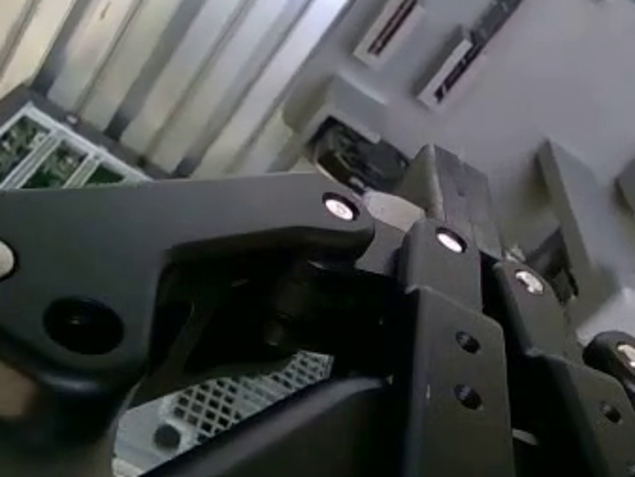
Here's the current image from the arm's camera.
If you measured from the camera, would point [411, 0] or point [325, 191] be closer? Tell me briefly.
Point [325, 191] is closer to the camera.

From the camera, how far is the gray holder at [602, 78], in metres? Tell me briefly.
Somewhere near 0.342 meters.

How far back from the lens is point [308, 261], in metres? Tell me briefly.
0.105 meters.

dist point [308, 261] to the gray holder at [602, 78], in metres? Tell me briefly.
approx 0.286 meters

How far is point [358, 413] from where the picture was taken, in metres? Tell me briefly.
0.084 meters from the camera.

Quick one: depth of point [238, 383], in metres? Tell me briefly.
Maybe 0.321 meters.

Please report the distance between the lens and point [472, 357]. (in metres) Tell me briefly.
The camera is 0.090 meters from point [472, 357].

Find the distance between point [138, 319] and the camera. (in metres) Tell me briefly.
About 0.075 meters from the camera.

